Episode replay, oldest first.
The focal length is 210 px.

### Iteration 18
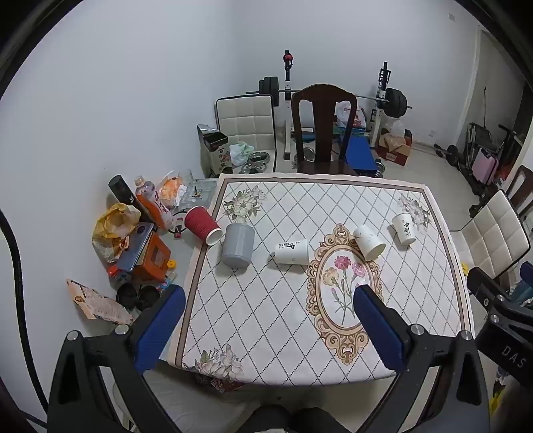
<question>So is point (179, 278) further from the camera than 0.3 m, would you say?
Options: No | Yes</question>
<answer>Yes</answer>
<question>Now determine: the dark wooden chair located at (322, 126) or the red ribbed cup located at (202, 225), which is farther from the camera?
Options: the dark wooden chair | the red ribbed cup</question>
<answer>the dark wooden chair</answer>

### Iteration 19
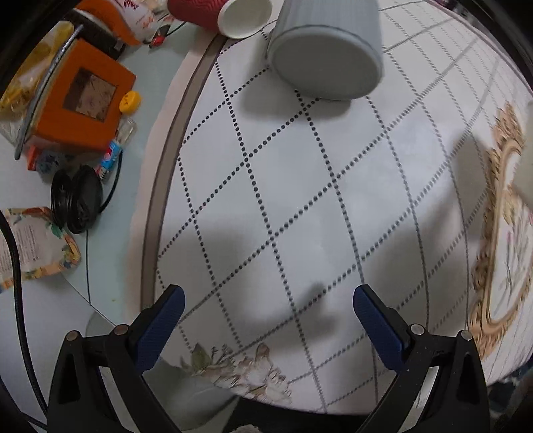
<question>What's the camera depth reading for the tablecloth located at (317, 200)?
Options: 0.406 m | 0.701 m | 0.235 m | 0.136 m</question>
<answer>0.136 m</answer>
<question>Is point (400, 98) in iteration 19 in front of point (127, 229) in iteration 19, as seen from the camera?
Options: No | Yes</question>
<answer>Yes</answer>
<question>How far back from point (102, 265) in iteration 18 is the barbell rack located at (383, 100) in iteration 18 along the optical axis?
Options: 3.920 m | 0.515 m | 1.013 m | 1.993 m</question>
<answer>1.013 m</answer>
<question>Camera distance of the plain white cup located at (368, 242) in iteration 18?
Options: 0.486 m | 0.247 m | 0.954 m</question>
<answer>0.486 m</answer>
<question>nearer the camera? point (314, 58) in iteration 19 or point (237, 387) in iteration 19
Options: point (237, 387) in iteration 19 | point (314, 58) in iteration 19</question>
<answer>point (314, 58) in iteration 19</answer>
